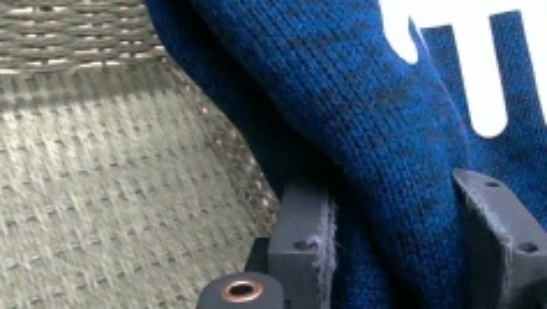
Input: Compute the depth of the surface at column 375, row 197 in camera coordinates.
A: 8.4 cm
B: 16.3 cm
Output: A
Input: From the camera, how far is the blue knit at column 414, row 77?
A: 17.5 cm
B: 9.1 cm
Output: B
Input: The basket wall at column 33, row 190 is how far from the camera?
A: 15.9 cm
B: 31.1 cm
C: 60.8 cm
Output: B
